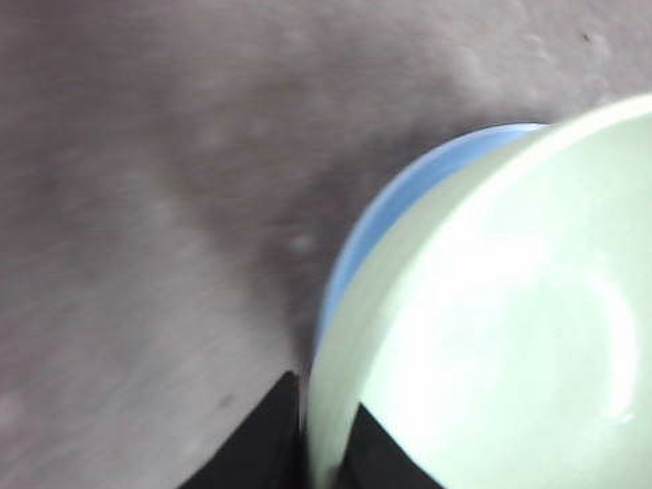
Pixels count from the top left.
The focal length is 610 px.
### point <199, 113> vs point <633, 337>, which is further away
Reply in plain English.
It would be point <199, 113>.

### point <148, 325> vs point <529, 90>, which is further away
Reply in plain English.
It would be point <529, 90>.

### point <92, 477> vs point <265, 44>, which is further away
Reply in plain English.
It would be point <265, 44>.

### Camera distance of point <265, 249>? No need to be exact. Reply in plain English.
26 centimetres, roughly.

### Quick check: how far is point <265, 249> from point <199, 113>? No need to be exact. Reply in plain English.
approx 6 centimetres

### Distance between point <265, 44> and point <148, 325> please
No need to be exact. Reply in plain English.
Looks like 13 centimetres.

